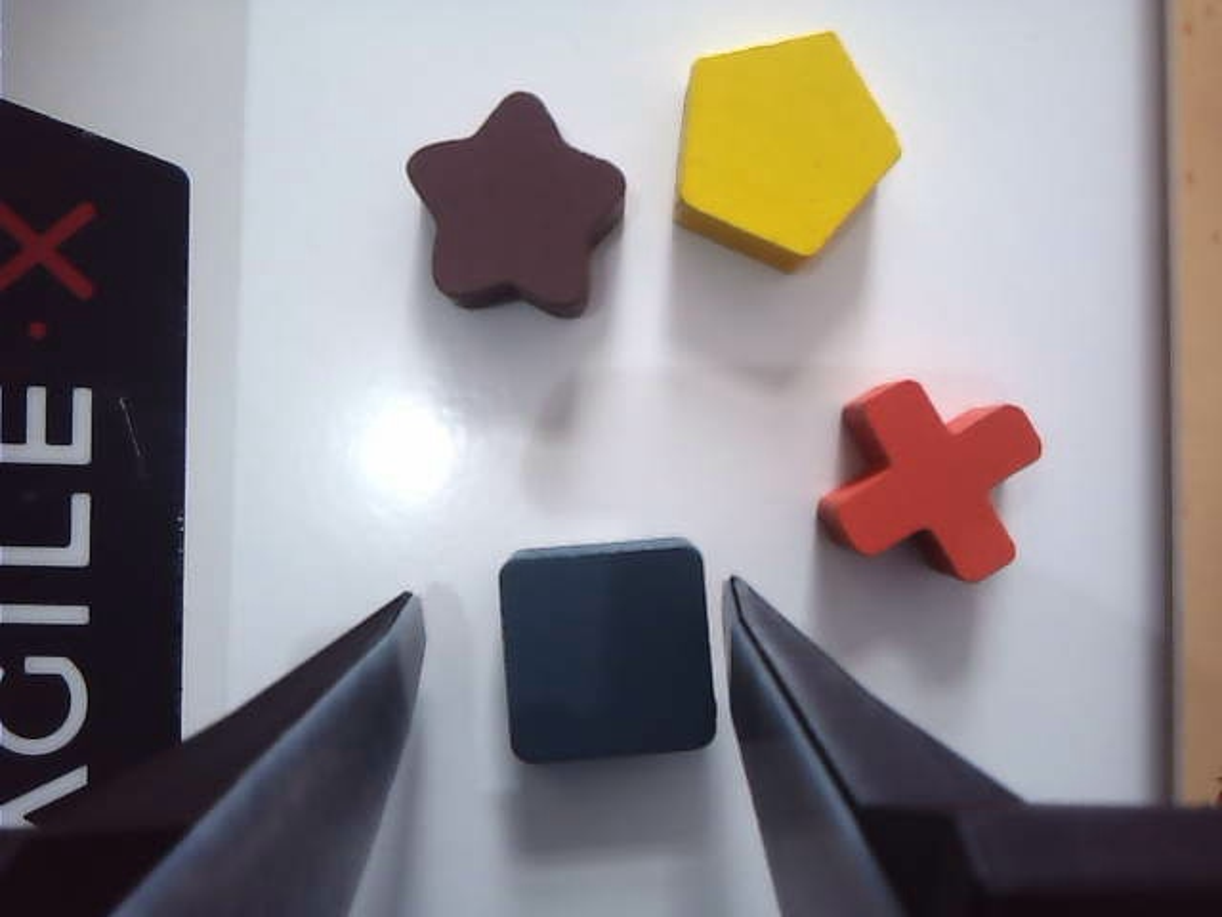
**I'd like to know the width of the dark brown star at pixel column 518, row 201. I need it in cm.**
About 3.4 cm.

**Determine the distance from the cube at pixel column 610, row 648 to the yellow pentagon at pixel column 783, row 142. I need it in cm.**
Straight line: 8.6 cm.

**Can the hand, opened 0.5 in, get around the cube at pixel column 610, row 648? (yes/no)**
No

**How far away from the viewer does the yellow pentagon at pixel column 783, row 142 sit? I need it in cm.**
I'd say 14.1 cm.

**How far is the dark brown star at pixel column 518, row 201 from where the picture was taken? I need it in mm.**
Estimated at 140 mm.

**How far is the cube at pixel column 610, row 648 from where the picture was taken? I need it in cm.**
The depth is 13.4 cm.

